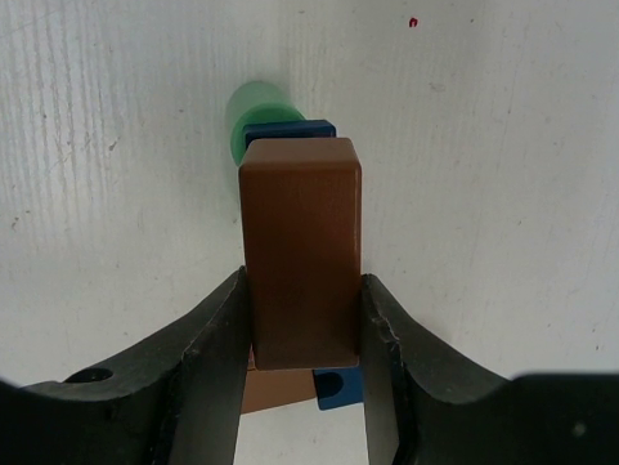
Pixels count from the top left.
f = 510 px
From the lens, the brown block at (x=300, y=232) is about twelve centimetres away.
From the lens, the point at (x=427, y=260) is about twenty-eight centimetres away.
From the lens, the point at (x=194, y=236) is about twenty-five centimetres away.
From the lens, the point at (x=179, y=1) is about twenty-one centimetres away.
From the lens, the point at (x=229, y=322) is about eleven centimetres away.
